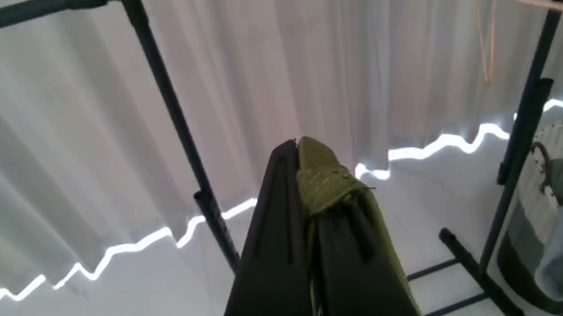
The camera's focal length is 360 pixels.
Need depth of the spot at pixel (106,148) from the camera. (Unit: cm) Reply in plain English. Measured from the camera, the spot at pixel (106,148) is 123.9 centimeters away.
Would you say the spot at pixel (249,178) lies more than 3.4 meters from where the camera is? no
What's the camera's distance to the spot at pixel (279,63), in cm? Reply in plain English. The spot at pixel (279,63) has a depth from the camera of 126.1 centimeters.
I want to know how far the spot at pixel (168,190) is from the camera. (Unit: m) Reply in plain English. Seen from the camera, the spot at pixel (168,190) lies at a depth of 1.439 meters.
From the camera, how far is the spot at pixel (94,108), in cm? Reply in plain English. In this image, the depth of the spot at pixel (94,108) is roughly 113.9 centimeters.
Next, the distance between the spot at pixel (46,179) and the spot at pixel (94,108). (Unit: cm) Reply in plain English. A string stretched from the spot at pixel (46,179) to the spot at pixel (94,108) would measure 35.5 centimeters.
